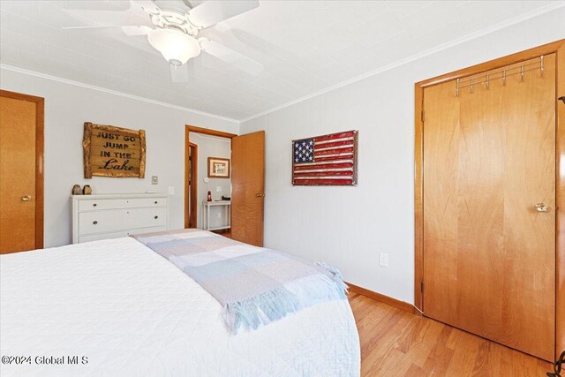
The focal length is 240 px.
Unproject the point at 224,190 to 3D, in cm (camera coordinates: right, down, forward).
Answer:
(-143, 4, 598)

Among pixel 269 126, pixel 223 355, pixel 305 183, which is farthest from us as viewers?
pixel 269 126

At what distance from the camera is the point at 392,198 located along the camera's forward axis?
2266 millimetres

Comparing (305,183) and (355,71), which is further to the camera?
(305,183)

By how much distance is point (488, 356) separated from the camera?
5.25 ft

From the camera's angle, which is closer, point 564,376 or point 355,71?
point 564,376

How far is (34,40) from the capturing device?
1940mm

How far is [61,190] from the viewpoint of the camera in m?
2.68

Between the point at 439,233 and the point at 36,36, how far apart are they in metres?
3.57

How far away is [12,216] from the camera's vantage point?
8.00 ft

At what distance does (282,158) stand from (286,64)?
138cm

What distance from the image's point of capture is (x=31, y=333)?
0.69 metres

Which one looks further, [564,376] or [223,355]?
[564,376]

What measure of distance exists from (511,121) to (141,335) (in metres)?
2.39

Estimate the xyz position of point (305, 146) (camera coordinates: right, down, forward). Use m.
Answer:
(0.30, -0.54, 3.07)

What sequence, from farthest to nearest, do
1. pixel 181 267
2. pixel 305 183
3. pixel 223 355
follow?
1. pixel 305 183
2. pixel 181 267
3. pixel 223 355

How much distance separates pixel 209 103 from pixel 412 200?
9.18 ft

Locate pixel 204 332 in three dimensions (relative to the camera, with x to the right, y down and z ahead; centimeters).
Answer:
(-24, 44, 74)

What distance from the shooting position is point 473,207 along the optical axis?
6.02 ft

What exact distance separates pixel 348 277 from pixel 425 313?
77cm

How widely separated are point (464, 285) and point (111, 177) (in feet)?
12.4

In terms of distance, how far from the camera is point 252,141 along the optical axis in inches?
148

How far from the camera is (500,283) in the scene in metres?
1.71
